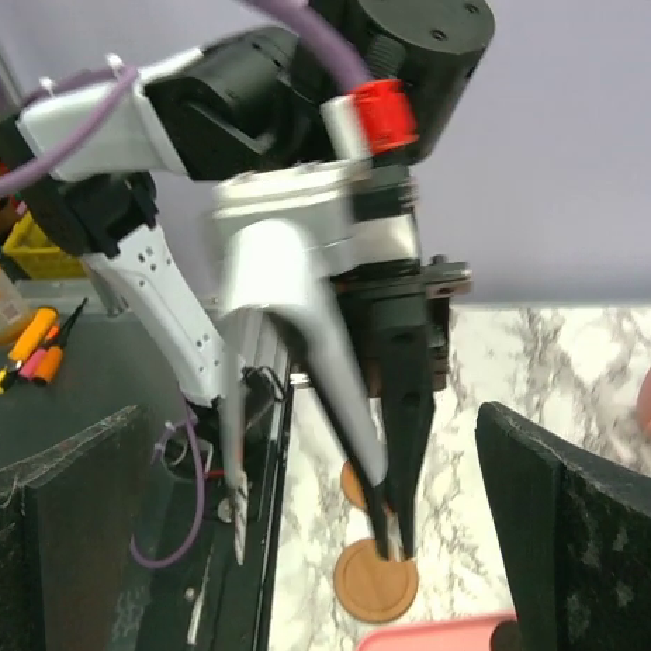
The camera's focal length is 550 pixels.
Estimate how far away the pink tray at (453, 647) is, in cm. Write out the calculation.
Actual span ≈ 12.9 cm
Edges: (359, 643), (488, 643)
Span in pixels = 488 − 359 = 129 px
Depth = focal length × actual span / span in pixels = 550 × 12.9 / 129 = 55.0 cm
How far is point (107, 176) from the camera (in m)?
0.46
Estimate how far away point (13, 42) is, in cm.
61.7
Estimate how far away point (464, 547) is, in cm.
61.1
